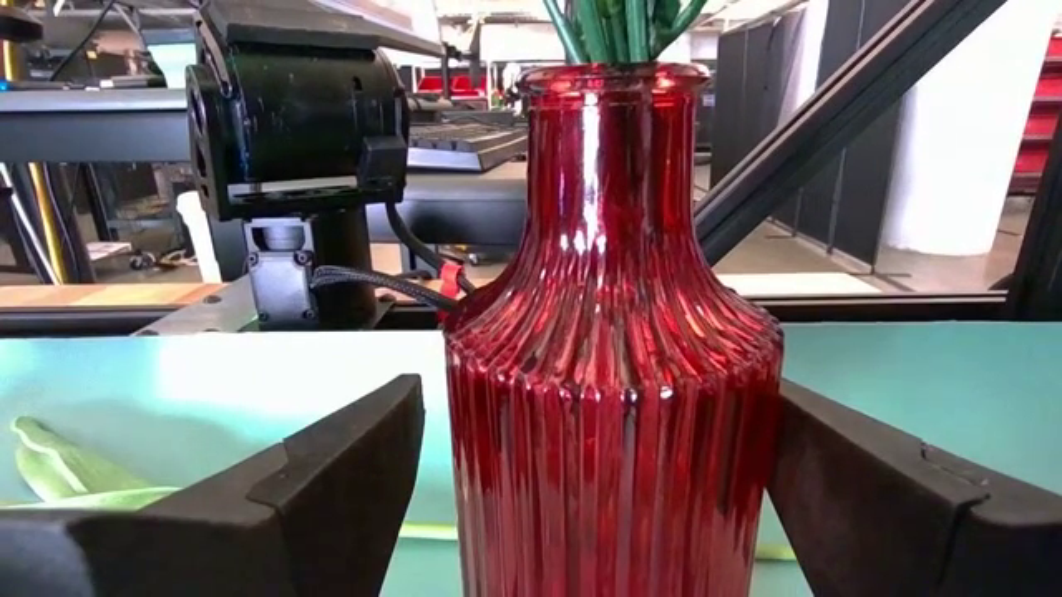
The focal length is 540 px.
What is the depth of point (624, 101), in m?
0.076
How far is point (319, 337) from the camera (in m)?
0.206
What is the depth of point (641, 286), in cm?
8.2
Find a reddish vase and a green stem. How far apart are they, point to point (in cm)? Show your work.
Reddish vase: at (614, 359), depth ≈ 7.7 cm
Green stem: at (566, 27), depth ≈ 7.8 cm
Difference in the image plane ≈ 4.9 cm
Depth difference = 7.8 − 7.7 = 0.1 cm
Straight-line distance = √(difference in the image plane² + depth difference²) = √(4.9² + 0.1²) = 4.9 cm
